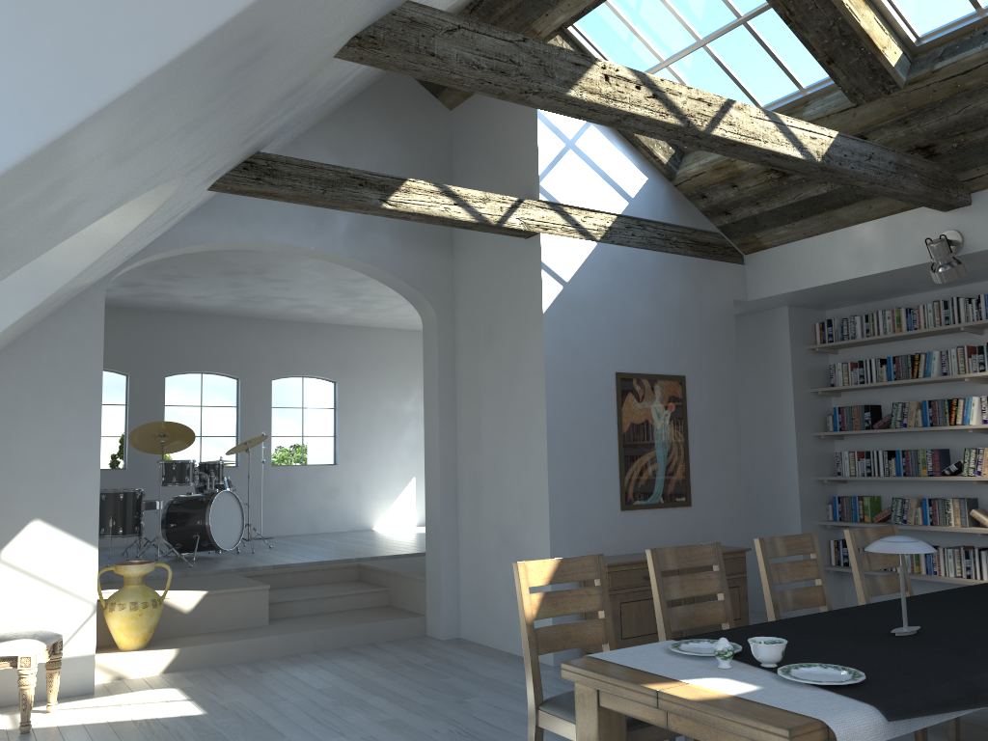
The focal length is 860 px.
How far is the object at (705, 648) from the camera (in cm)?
299.1
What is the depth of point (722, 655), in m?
2.737
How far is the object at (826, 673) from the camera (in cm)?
259.2
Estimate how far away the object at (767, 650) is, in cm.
276.8
